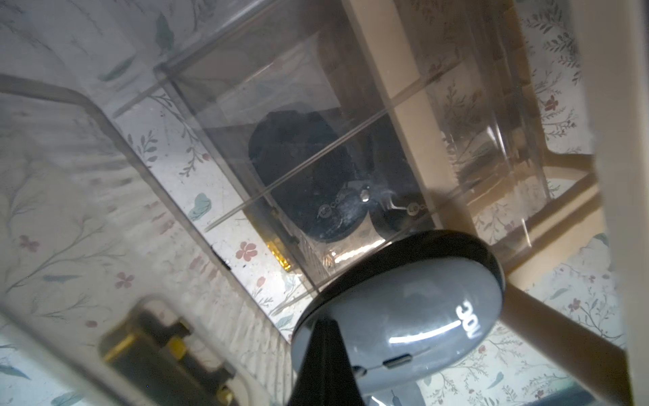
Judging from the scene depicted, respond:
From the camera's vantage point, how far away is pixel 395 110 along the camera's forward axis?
102mm

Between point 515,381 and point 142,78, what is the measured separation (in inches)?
19.92

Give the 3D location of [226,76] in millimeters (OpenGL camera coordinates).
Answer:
(-70, 84, -163)

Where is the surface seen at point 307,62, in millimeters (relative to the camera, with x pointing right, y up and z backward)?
(-13, 99, -172)

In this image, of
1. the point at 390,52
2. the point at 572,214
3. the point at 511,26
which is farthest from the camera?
the point at 511,26

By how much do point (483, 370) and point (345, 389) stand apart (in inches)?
13.13

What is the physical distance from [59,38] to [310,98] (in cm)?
15.9

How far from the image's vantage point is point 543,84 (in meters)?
0.220

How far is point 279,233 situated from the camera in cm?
19.4

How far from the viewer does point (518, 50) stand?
0.207 metres

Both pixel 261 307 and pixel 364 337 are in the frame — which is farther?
pixel 261 307

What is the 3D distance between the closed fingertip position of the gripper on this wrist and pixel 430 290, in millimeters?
48

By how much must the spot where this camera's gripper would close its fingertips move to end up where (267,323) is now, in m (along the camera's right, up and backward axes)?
(-0.052, -0.053, -0.112)

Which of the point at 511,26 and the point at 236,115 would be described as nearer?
the point at 236,115

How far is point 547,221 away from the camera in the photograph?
0.457 ft

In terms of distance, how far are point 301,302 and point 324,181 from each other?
0.351 feet

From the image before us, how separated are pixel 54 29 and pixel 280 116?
0.141 metres

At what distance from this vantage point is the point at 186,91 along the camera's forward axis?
160mm

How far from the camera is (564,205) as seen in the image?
0.470 ft

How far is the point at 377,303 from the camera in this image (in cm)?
10.1

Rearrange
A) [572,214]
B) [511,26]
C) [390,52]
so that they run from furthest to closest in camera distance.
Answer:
[511,26] → [572,214] → [390,52]

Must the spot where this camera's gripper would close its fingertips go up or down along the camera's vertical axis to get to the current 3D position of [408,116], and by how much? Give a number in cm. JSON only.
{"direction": "up", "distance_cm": 8.7}

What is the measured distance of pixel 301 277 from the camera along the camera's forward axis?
0.675ft

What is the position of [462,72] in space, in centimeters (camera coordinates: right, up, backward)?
(12.2, 10.7, -20.0)

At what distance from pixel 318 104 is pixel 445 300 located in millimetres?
150

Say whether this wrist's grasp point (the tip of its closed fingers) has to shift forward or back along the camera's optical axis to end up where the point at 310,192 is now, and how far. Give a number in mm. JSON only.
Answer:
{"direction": "forward", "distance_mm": 97}
